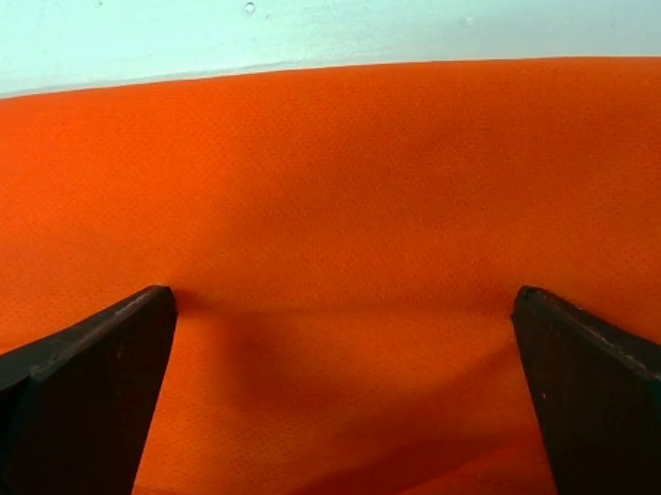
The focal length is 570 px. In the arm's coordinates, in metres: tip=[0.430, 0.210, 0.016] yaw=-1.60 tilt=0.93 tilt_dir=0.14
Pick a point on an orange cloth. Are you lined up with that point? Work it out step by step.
Orange cloth: pixel (344, 223)
Where the gripper would land if it went straight down: (341, 300)
Error right in the picture ≈ 0.002 m
Error up in the picture ≈ 0.019 m
Picture right, in the arm's axes = (cos(yaw), sin(yaw)) = (cos(-1.60), sin(-1.60)) = (-0.029, -1.000)
Picture up, in the arm's axes = (-sin(yaw), cos(yaw)) = (1.000, -0.029)
Move = error right × picture right + error up × picture up = 0.002 × (-0.029, -1.000) + 0.019 × (1.000, -0.029) = (0.019, -0.003) m
Target = tip + move = (0.430, 0.210) + (0.019, -0.003) = (0.449, 0.207) m
Length of the move = √(0.019² + (-0.003)²) = 0.019 m
Lined up (within 0.02 m)? 0.019 < 0.02, so yes
